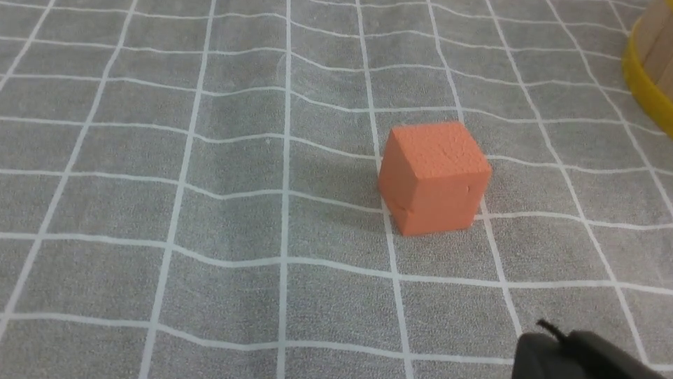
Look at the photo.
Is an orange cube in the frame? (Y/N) Y
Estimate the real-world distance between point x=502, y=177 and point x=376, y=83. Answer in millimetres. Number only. 96
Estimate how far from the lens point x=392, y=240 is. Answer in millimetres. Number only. 281
